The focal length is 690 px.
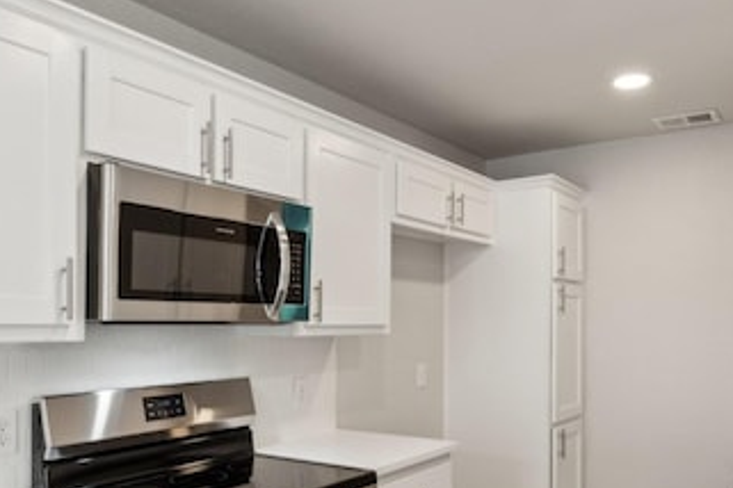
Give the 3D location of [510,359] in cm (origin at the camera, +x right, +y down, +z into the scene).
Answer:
(78, 63, 364)

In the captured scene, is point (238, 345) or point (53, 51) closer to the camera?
point (53, 51)

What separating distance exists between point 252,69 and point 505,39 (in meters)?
0.99

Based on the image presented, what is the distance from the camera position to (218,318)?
6.97 ft

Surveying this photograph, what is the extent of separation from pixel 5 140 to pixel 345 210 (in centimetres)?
123

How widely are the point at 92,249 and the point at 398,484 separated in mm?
1254

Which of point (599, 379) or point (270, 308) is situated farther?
point (599, 379)

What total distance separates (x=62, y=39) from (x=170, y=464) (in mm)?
1252

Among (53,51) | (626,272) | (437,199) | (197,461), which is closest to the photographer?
(53,51)

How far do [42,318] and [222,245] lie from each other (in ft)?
1.89

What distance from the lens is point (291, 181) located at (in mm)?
2421

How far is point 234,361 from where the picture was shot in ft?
8.32

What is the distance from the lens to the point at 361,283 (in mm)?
2718

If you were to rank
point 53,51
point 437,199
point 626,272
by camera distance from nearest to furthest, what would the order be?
point 53,51, point 437,199, point 626,272

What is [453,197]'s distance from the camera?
336 centimetres

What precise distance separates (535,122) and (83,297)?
257 centimetres

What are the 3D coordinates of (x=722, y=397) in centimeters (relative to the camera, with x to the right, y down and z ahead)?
(191, 82, 351)

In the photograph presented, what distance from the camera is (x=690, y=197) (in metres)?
3.73

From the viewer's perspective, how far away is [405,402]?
350cm

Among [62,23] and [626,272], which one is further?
[626,272]

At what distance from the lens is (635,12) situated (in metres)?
2.37

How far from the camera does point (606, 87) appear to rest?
3108 millimetres

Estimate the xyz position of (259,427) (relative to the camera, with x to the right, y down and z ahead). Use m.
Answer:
(-0.40, 0.71, 2.61)
